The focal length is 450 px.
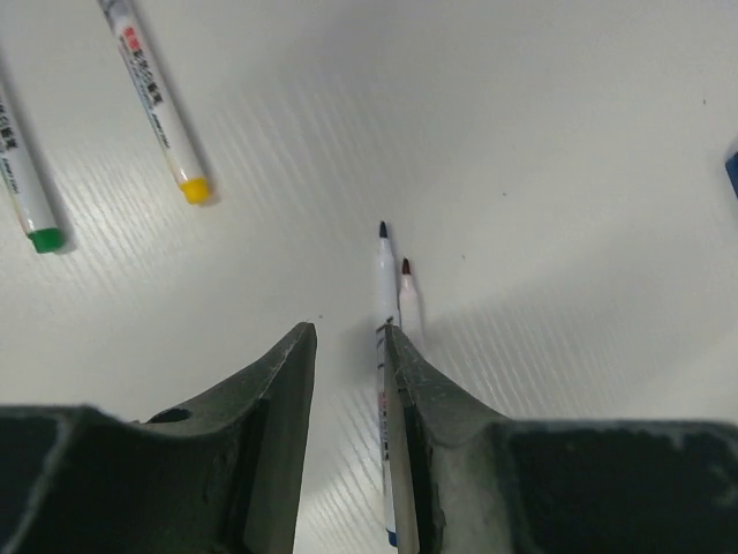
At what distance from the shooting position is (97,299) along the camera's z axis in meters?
0.18

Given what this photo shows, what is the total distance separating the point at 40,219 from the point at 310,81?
0.382 ft

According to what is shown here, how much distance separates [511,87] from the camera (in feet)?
0.61

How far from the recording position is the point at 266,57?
179mm

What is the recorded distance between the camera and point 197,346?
18.3 centimetres

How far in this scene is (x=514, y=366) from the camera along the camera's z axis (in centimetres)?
19.4

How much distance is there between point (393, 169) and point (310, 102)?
0.04 m

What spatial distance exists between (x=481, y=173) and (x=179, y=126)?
0.12 m

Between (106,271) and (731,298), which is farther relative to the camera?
(731,298)

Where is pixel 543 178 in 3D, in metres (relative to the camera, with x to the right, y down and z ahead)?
(0.074, -0.043, 0.190)

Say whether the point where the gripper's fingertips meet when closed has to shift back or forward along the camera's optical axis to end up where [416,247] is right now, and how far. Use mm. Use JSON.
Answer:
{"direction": "forward", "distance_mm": 39}

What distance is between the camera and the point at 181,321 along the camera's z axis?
0.18 meters

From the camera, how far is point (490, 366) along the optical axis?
193 mm

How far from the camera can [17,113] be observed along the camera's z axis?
0.17m

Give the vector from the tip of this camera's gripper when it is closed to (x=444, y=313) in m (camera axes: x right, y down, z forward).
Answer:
(0.031, -0.005, 0.041)

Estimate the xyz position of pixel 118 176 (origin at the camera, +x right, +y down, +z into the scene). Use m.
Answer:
(-0.099, -0.041, 0.177)

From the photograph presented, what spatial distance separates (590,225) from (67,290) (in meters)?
0.22

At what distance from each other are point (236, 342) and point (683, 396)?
0.20 metres

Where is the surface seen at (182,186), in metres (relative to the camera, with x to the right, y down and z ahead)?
(-0.071, -0.036, 0.171)

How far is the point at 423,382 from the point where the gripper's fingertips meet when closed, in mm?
56

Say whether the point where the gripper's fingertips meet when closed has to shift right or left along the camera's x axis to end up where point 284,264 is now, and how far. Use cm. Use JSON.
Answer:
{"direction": "left", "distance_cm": 3.5}

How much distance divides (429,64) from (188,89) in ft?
0.32

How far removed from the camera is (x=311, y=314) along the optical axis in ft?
0.61

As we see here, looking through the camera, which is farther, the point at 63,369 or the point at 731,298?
the point at 731,298
